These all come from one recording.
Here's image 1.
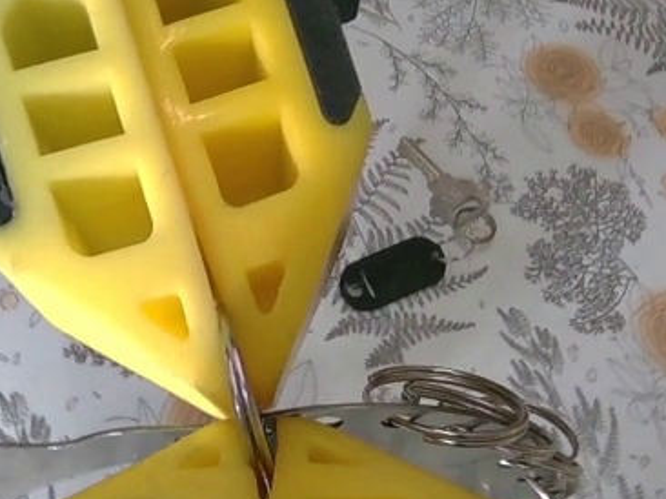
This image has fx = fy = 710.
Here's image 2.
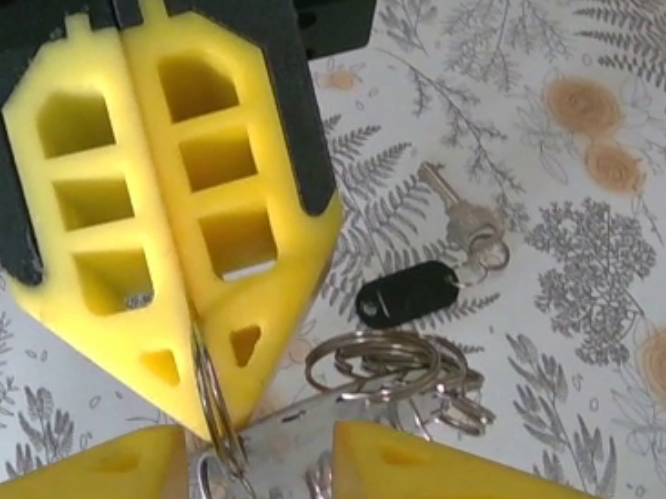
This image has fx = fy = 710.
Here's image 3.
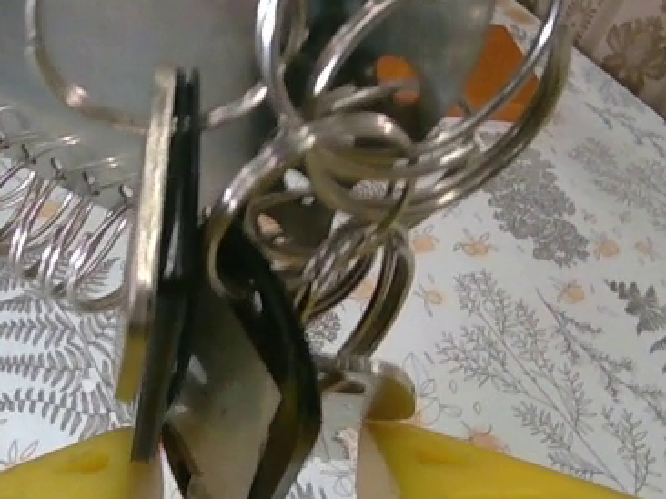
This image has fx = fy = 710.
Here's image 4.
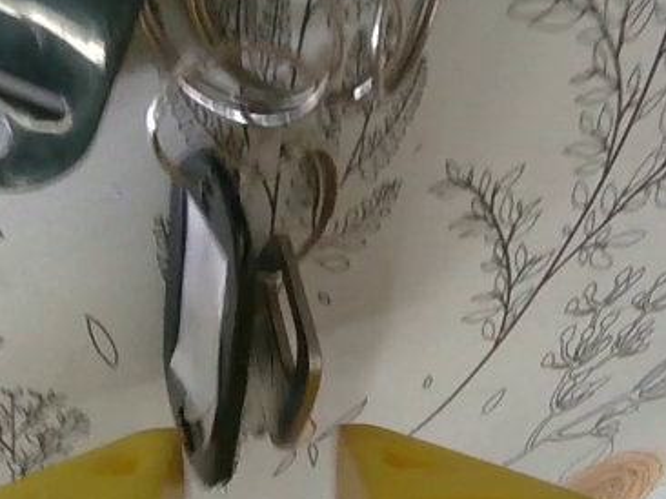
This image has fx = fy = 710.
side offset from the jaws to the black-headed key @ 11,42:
2.4 cm left.
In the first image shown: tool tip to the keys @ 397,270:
21.5 cm.
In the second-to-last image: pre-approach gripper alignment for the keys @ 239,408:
0.3 cm left, 2.0 cm up.
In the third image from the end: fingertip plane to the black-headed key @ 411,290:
19.3 cm.
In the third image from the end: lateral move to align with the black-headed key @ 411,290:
7.0 cm right.
